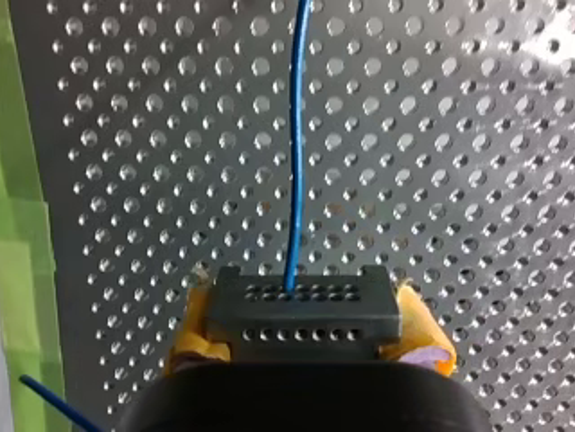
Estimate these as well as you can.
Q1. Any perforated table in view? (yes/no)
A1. Yes

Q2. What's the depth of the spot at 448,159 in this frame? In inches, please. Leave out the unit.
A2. 12

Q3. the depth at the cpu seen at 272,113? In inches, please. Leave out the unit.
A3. No cpu in view

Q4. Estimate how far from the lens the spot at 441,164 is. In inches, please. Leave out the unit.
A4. 12

